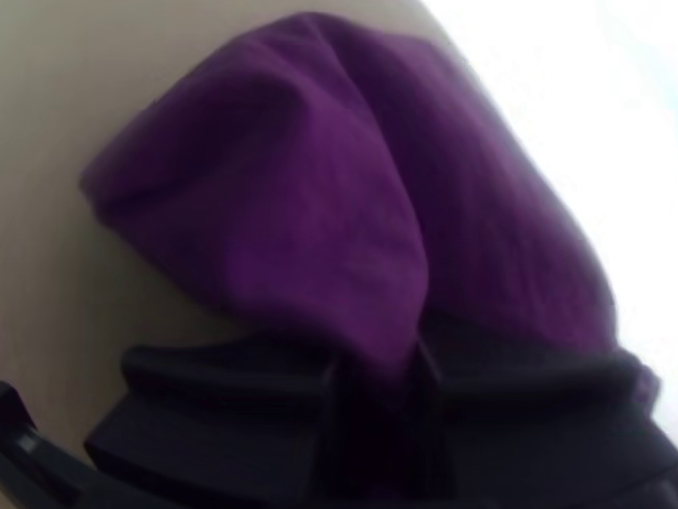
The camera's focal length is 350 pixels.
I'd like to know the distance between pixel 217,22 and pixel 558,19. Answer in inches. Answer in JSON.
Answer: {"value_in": 18.6}
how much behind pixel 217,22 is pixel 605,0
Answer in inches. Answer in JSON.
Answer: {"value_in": 4.4}
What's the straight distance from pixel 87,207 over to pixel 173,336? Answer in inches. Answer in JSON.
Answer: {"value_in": 2.2}
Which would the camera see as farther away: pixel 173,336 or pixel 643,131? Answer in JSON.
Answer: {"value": "pixel 643,131"}
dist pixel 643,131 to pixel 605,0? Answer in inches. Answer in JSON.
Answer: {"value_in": 7.7}
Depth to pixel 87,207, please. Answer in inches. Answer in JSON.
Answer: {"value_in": 4.1}
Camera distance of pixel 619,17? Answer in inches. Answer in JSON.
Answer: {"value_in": 10.5}
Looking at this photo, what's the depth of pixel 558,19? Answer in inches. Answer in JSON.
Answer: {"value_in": 13.4}
